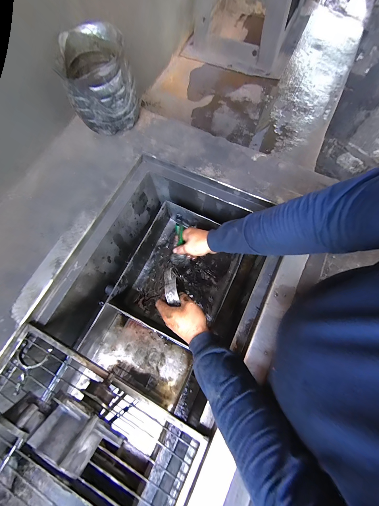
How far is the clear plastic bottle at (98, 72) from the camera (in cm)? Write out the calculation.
Endpoints: (81, 24), (113, 135)
Real span ≈ 28.9 cm
Span in the image = √((113 - 81)² + (135 - 24)²) = 116 px
Focal length ≈ 200 px
Distance = focal length × real span / span in the image = 200 × 28.9 / 116 = 49.8 cm
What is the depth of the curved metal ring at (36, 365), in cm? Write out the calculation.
Endpoints: (18, 351), (47, 360)
Real span ≈ 6.2 cm
Span in the image = √((47 - 18)² + (360 - 351)²) = 30 px
Distance = focal length × real span / span in the image = 200 × 6.2 / 30 = 41.3 cm
